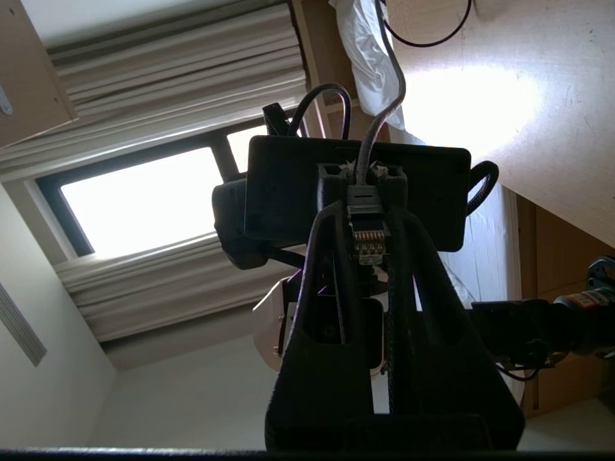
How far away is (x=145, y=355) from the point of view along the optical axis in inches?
127.47

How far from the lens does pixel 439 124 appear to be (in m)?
0.930

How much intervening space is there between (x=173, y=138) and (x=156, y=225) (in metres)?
0.680

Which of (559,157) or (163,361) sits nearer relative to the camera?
(559,157)

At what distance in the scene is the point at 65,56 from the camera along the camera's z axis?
2.384 m

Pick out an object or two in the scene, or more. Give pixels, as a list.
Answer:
- ethernet cable (400, 84)

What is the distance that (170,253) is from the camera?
2.941m

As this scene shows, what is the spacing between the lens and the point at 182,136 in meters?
2.684

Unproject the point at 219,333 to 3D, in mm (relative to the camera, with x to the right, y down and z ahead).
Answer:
(-674, 799, 3224)

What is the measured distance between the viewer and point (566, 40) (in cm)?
44.8

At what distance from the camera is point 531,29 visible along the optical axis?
50.6 cm

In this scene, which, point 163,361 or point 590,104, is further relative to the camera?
point 163,361

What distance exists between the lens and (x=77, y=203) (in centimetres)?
292.7

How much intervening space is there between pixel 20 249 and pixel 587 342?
2.984 meters

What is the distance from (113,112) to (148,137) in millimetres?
235

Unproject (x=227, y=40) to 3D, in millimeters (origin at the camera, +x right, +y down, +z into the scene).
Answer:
(-457, -1092, 2391)

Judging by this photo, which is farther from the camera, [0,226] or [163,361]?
[163,361]

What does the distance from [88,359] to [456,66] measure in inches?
120.67
